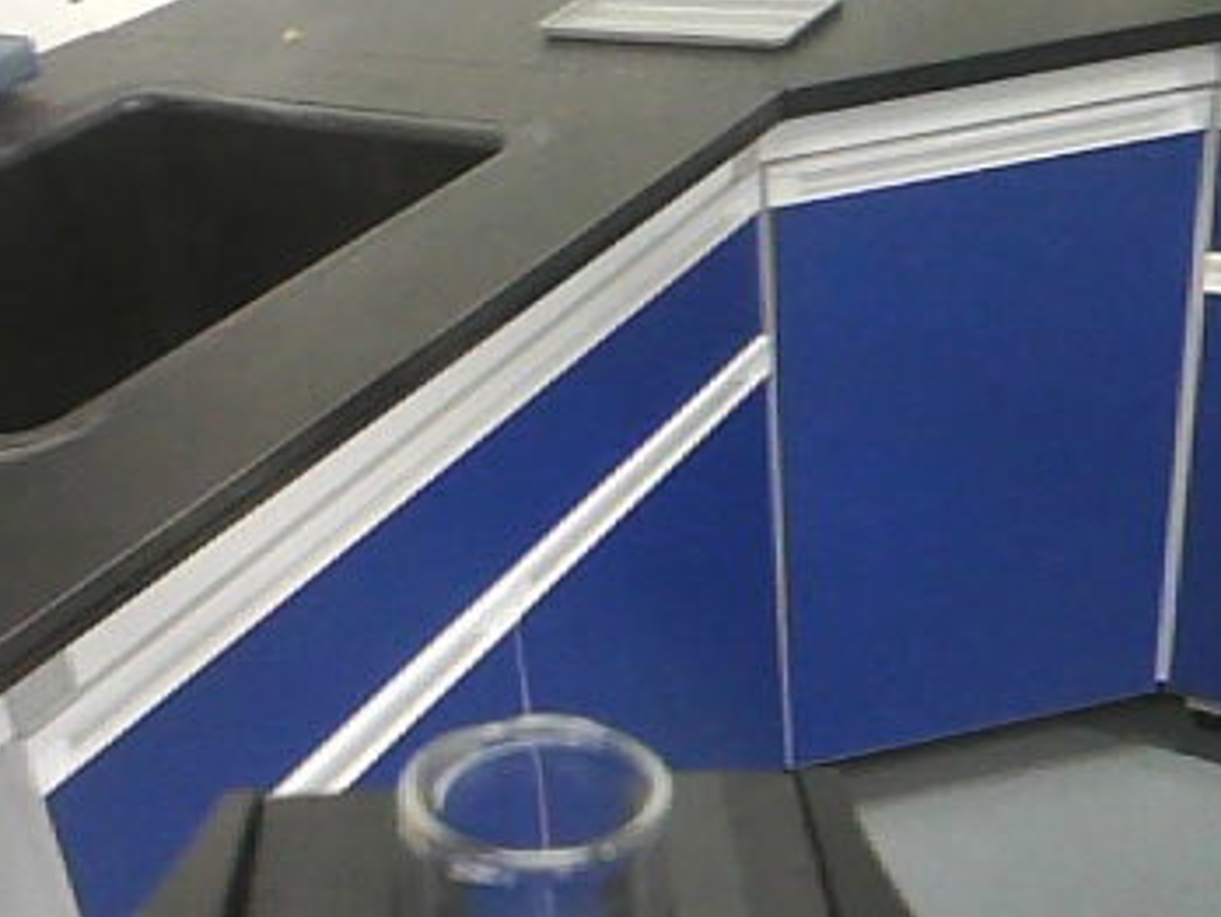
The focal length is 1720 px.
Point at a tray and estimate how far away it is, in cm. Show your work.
Pixel: (655, 12)
Endpoints: (561, 9), (824, 16)
Size in the image = √((824 - 561)² + (16 - 9)²) = 263 px
Real size ≈ 23.6 cm
Distance = focal length · real size / size in the image = 1720 · 23.6 / 263 = 154.3 cm
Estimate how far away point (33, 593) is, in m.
0.79
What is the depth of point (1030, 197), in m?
1.41
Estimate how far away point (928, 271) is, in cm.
142.5
